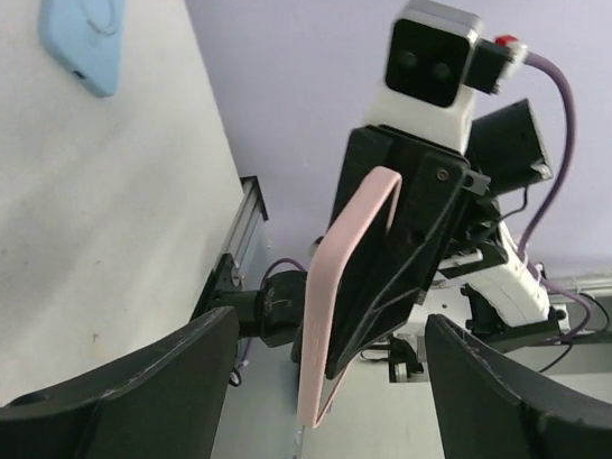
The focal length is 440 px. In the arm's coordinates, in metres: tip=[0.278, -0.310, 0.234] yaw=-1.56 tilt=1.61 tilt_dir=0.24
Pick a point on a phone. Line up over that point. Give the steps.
Phone: at (81, 25)
Going straight down, the gripper lands: left of the image
Gap right in the image: about -0.080 m (measured in the arm's xy plane; from this camera angle, the point appears right of the landing spot)
Gap up in the image: about 0.278 m
Image right, in the arm's axes = (cos(yaw), sin(yaw)) = (cos(-1.56), sin(-1.56)) = (0.011, -1.000)
Image up, in the arm's axes = (-sin(yaw), cos(yaw)) = (1.000, 0.011)
Move = gap right * image right + gap up * image up = -0.080 * (0.011, -1.000) + 0.278 * (1.000, 0.011) = (0.277, 0.083) m
Goal = tip + move = (0.278, -0.310) + (0.277, 0.083) = (0.555, -0.227) m
Length of the move = sqrt(0.277^2 + 0.083^2) = 0.289 m
Already lined up (within 0.02 m)? 0.289 >= 0.02, so no
